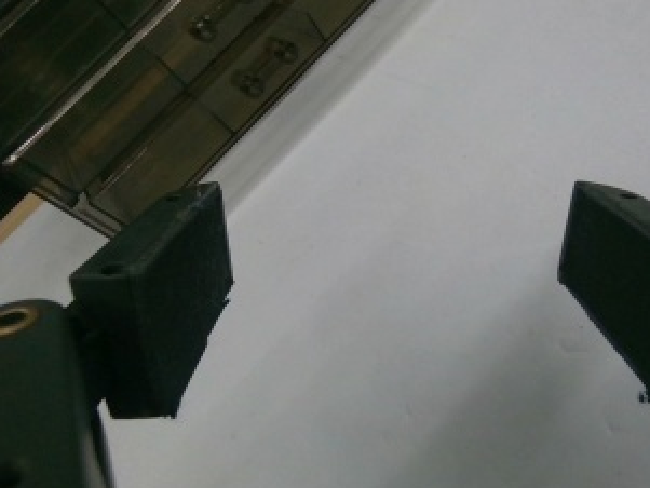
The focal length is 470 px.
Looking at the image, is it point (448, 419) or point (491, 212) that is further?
point (491, 212)

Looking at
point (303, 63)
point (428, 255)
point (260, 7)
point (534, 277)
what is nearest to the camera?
point (534, 277)

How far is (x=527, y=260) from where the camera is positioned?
136mm

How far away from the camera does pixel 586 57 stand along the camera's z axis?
0.16 metres

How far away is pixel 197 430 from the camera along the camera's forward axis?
6.73 inches

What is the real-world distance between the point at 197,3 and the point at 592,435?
0.740 feet

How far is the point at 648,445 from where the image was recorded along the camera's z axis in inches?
3.88

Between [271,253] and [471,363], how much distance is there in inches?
3.87

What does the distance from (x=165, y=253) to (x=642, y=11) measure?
182 mm

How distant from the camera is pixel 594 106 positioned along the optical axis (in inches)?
5.88

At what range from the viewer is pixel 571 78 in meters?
0.16

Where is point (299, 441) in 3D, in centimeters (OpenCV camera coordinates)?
(-0.8, 6.1, 14.7)

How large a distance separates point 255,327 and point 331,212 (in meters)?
0.05

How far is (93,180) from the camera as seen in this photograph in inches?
9.06

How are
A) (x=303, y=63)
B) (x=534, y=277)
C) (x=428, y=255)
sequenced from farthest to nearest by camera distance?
(x=303, y=63), (x=428, y=255), (x=534, y=277)

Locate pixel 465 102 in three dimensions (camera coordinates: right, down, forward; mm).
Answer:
(56, -57, 183)

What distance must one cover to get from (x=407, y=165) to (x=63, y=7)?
150 mm

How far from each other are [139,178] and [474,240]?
0.17 meters

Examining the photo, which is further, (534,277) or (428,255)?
(428,255)

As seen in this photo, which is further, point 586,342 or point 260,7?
point 260,7

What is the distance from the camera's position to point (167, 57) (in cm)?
22.2

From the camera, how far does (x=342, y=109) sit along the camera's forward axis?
0.22m

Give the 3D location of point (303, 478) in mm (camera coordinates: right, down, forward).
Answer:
(-6, 69, 140)
